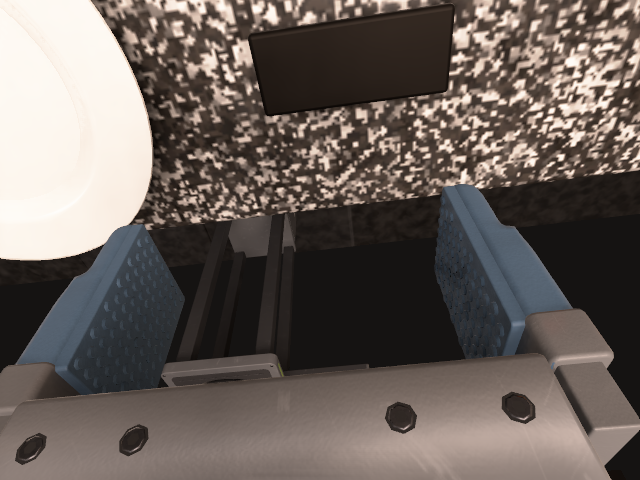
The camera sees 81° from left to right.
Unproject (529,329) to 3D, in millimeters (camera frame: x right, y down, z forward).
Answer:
(42, 18, 75)

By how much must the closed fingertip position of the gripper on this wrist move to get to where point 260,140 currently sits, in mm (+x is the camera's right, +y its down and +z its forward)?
(-35, -74, 138)

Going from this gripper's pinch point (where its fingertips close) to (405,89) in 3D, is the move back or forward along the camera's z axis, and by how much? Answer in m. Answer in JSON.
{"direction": "forward", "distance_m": 0.109}

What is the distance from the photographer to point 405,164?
0.931 ft

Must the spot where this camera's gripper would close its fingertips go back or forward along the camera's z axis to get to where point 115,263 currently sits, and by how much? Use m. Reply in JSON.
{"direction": "back", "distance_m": 0.023}

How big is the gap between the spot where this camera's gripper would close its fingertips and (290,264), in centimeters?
84.3

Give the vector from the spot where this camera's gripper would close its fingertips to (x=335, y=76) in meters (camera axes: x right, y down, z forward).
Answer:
(0.017, -0.104, 0.103)

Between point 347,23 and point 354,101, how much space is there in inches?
1.77

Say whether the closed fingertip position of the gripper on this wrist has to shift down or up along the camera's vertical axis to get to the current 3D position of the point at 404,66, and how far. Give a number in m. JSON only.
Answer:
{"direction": "up", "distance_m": 0.109}

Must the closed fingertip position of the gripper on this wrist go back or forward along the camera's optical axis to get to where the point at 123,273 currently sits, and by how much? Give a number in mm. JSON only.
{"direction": "back", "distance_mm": 23}

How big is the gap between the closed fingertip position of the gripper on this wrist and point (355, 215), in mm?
1422

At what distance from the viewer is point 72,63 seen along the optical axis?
0.718ft

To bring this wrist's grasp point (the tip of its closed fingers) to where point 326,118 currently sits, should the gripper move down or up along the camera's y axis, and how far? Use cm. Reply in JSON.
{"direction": "up", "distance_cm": 8.6}

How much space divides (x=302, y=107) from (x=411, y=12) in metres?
0.08

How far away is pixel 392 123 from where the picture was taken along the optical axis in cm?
26.3

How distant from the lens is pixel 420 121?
0.860 ft

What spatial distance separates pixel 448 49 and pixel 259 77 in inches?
4.53

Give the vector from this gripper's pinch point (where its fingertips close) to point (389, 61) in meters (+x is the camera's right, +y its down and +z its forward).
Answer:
(0.049, -0.111, 0.097)

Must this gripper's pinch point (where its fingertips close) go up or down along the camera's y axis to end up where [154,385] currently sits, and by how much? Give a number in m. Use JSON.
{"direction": "down", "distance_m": 0.042}

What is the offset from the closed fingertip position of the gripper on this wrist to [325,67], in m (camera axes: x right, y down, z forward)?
(0.011, -0.108, 0.099)
